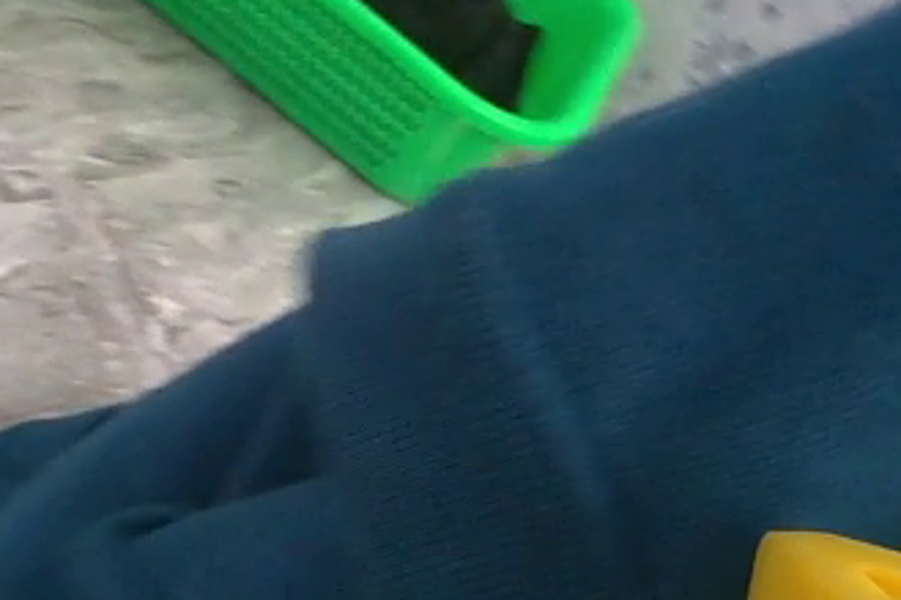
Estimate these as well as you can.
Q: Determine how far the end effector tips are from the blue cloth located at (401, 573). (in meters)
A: 0.009
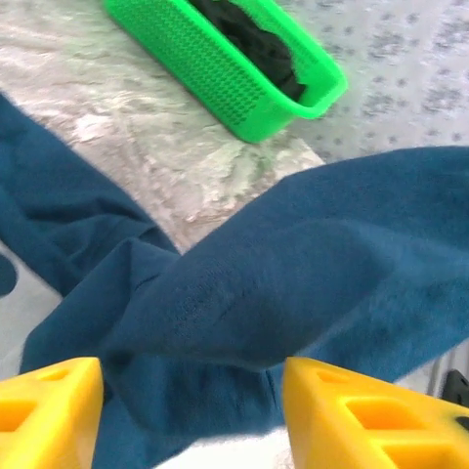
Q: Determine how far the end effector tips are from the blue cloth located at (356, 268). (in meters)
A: 0.048
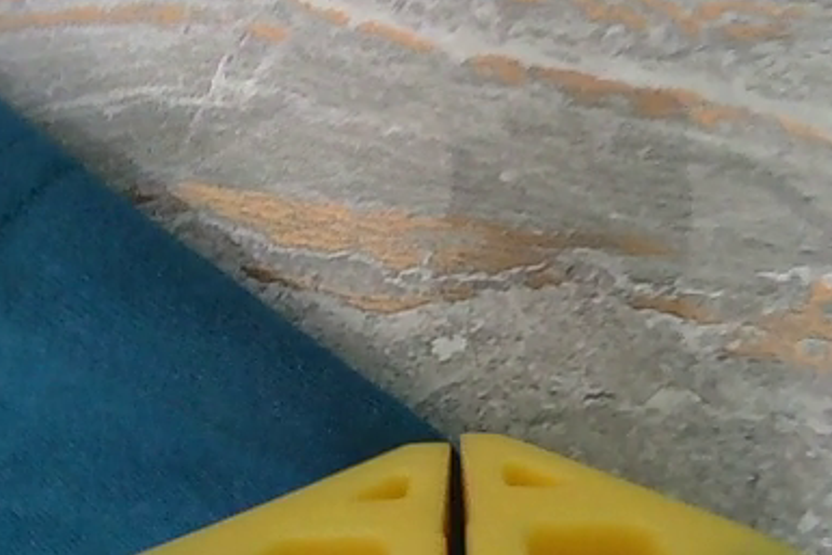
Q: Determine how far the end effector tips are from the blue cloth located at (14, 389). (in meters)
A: 0.052
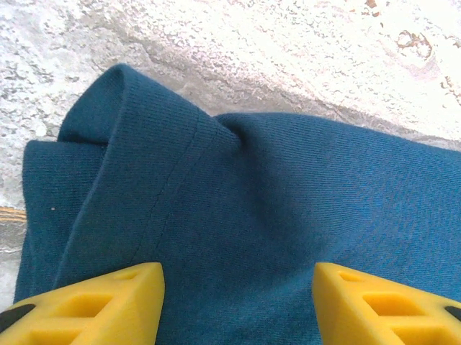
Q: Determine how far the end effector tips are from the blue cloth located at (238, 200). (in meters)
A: 0.026
